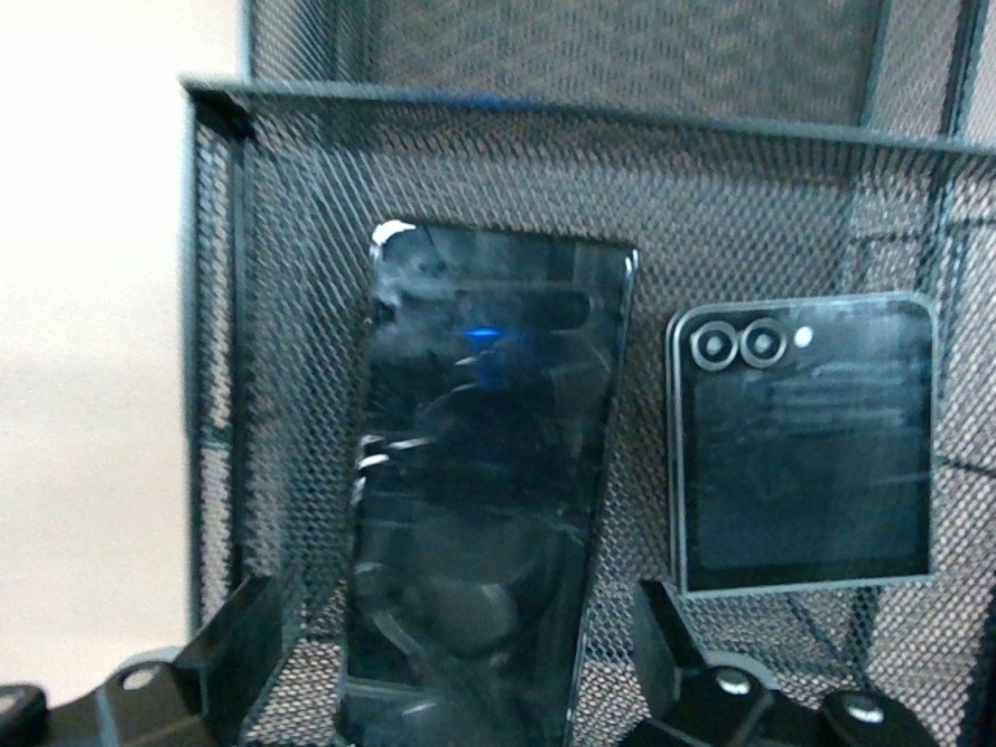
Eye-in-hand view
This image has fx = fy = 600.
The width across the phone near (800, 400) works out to 7cm.
